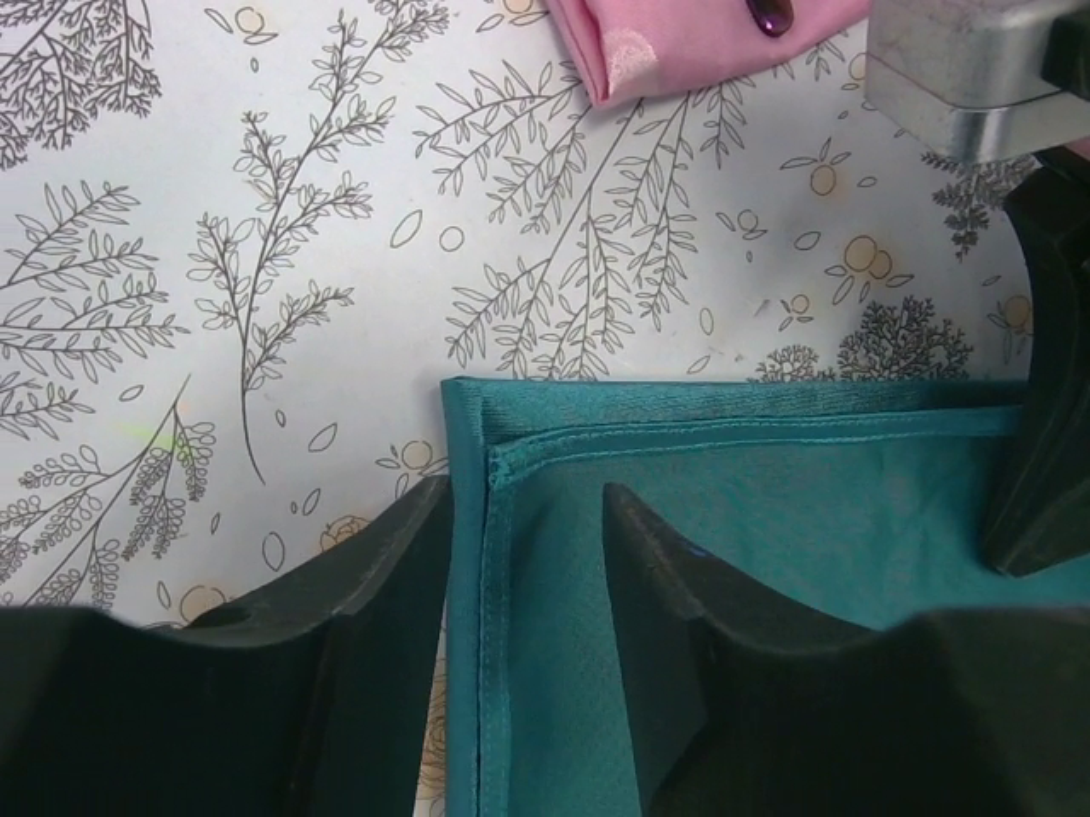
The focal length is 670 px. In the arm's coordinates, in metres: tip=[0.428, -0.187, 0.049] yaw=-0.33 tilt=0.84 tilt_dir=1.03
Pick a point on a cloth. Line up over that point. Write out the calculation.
Cloth: pixel (634, 50)
Going straight down, the gripper lands at: (515, 486)
Gap right in the image ≈ 0.027 m
Gap up in the image ≈ 0.102 m
Image right, in the arm's axes = (cos(yaw), sin(yaw)) = (cos(-0.33), sin(-0.33)) = (0.946, -0.324)
Image up, in the arm's axes = (-sin(yaw), cos(yaw)) = (0.324, 0.946)
Move = gap right · image right + gap up · image up = 0.027 · (0.946, -0.324) + 0.102 · (0.324, 0.946) = (0.059, 0.088) m
New position = tip + move = (0.428, -0.187) + (0.059, 0.088) = (0.487, -0.099) m
Distance to move = √(0.059² + 0.088²) = 0.106 m
Lined up already (within 0.02 m)? 0.106 ≥ 0.02, so no
